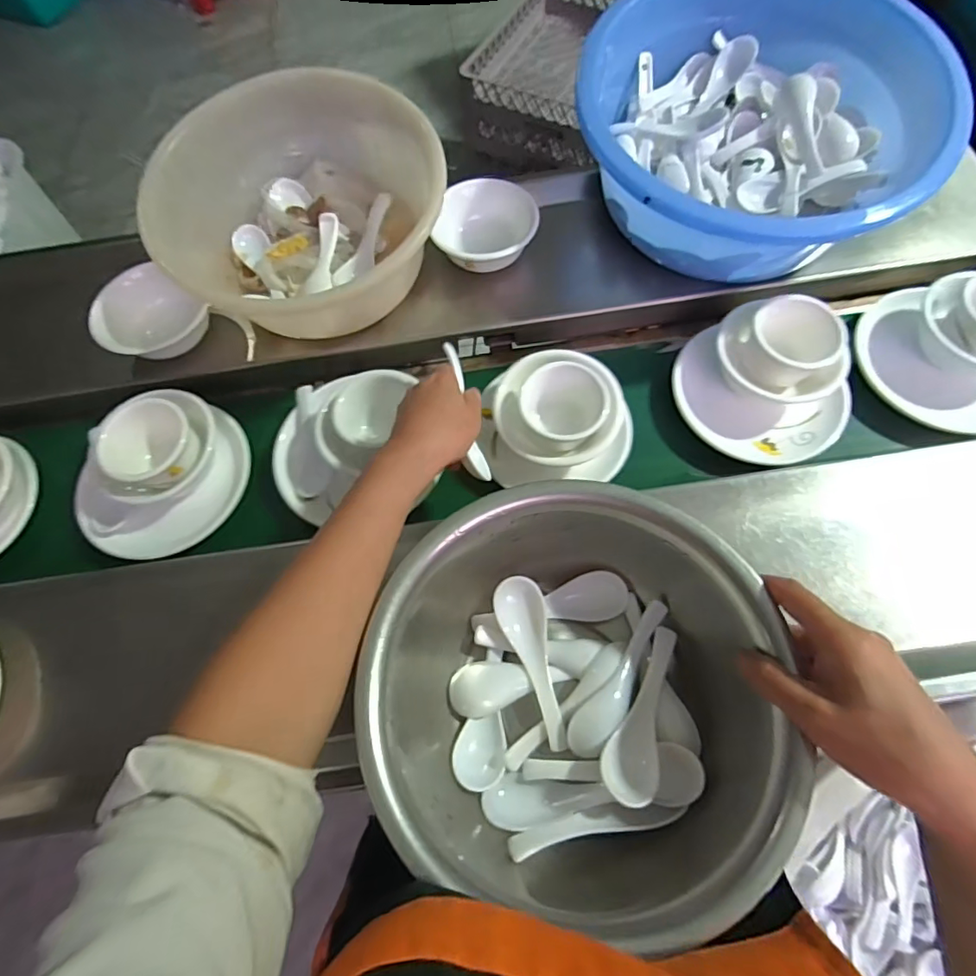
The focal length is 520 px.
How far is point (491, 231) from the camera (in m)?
0.515
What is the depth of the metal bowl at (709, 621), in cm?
34.0
